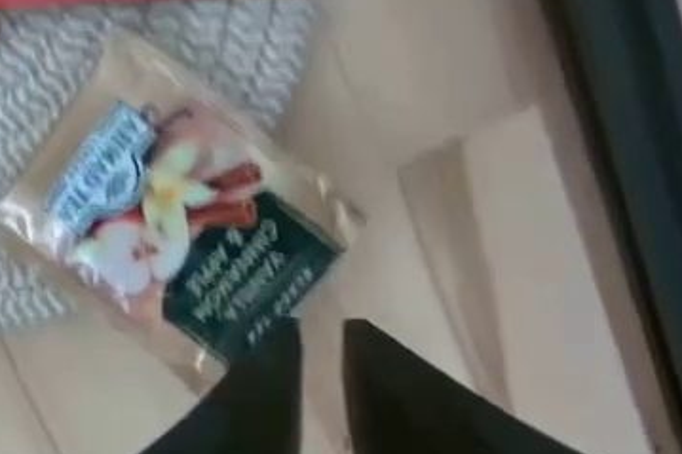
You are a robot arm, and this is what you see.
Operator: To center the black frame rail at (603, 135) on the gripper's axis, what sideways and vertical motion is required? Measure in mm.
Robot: Right 79 millimetres, up 23 millimetres
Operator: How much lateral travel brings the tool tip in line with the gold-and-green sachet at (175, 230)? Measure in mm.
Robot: Left 32 millimetres
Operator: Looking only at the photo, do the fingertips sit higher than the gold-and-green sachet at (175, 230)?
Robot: No
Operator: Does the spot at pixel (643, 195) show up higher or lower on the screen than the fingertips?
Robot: Higher
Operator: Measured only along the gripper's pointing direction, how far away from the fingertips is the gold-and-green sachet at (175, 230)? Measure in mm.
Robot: 49 millimetres
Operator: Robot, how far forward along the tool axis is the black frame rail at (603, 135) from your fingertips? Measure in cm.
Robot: 6.5 centimetres
